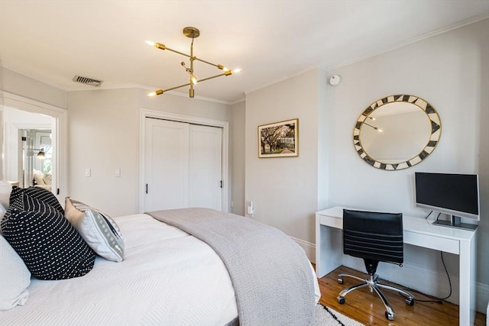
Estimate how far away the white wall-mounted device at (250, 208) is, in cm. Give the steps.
Endpoints: (250, 200), (250, 216)
Actual size: about 24.6 cm
Size in pixels = 216 - 200 = 16 px
Focal length: about 230 px
Distance = focal length * actual size / size in pixels = 230 * 24.6 / 16 = 353.6 cm
